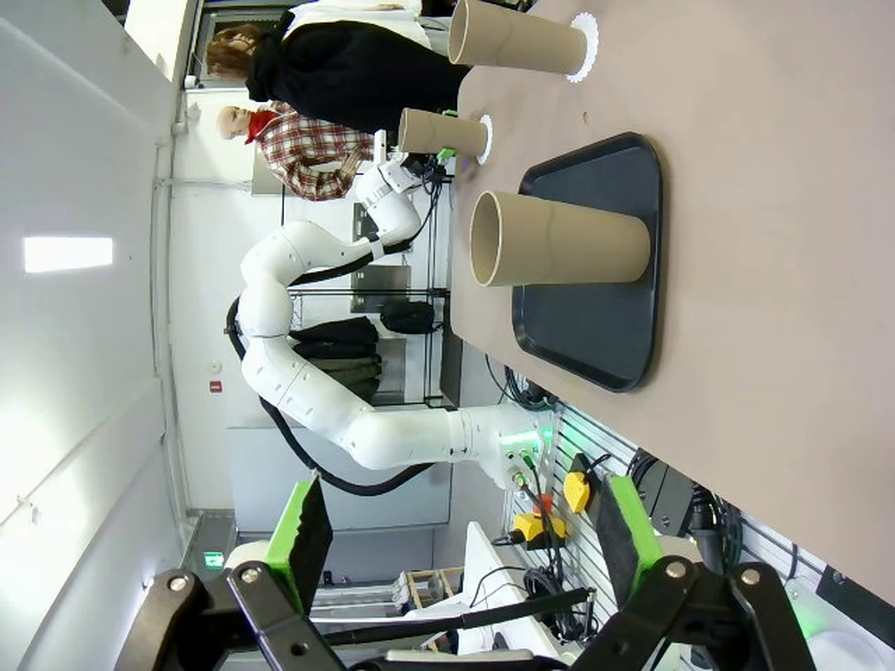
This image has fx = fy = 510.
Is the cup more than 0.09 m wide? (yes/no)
No.
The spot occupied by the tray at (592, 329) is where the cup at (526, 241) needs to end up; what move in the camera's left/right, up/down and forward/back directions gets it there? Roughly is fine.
0.10 m right, 0.07 m down and 0.16 m forward.
